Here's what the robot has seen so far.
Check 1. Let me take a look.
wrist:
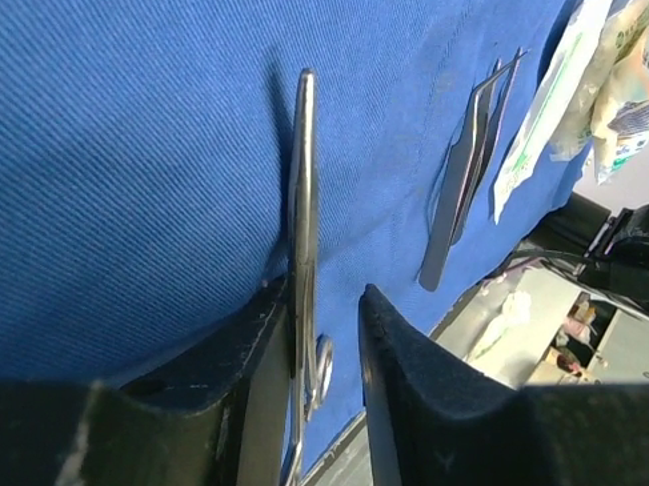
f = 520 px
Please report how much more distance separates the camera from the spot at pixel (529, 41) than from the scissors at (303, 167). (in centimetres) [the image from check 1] 9.3
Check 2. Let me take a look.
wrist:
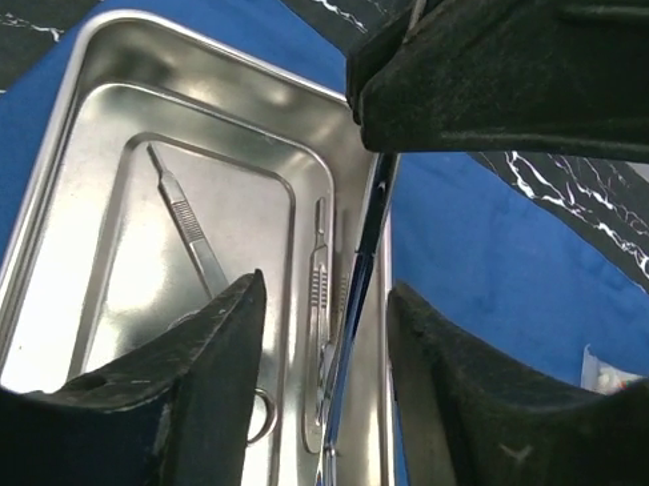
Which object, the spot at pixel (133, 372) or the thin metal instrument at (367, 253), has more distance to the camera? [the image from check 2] thin metal instrument at (367, 253)
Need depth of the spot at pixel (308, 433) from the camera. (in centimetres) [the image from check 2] 25.0
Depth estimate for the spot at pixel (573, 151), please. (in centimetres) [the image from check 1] 33.1
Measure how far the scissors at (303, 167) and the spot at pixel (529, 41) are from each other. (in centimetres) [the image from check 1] 13.9
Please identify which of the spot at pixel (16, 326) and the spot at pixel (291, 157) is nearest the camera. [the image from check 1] spot at pixel (16, 326)
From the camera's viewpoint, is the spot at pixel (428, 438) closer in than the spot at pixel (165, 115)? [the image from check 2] Yes
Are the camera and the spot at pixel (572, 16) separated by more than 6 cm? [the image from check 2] Yes
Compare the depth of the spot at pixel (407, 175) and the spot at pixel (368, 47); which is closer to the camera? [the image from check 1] spot at pixel (368, 47)
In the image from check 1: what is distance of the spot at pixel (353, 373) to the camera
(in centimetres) 24.8
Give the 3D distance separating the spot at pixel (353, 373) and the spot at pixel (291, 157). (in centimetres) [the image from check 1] 16.4
